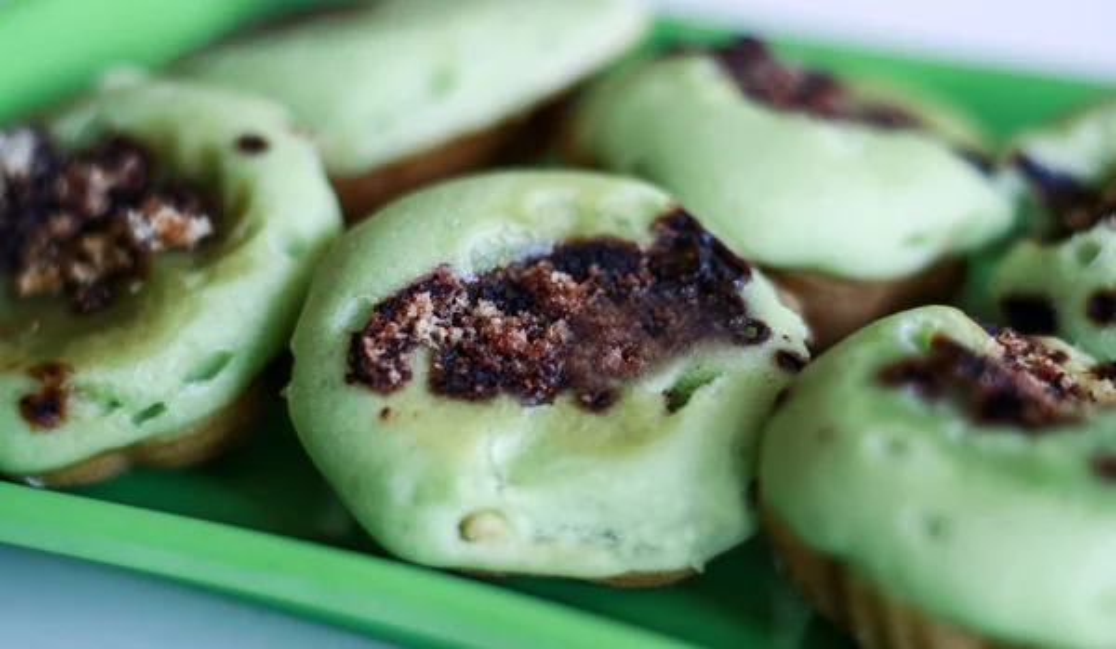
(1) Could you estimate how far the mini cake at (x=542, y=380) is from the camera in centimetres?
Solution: 19.5 centimeters
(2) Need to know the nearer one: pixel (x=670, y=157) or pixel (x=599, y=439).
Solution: pixel (x=599, y=439)
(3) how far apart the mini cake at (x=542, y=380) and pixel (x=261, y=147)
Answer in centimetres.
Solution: 5.3 centimeters
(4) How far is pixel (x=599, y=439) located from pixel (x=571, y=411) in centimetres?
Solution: 0.5 centimeters
